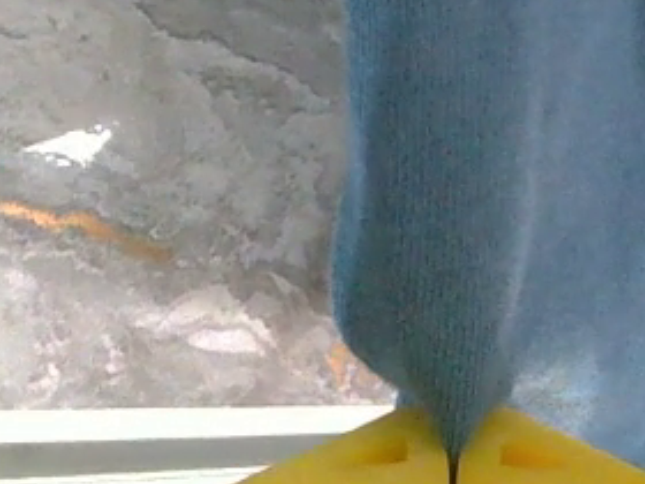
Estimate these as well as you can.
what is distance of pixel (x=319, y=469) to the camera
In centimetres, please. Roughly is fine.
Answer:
8 centimetres.
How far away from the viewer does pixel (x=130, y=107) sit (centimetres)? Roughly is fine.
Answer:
13 centimetres.
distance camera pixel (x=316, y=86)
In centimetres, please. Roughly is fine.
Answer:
14 centimetres.
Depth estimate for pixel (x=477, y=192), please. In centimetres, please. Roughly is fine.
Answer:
10 centimetres.
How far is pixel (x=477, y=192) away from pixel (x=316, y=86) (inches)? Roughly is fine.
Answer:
2 inches.
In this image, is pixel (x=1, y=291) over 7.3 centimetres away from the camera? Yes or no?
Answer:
Yes.
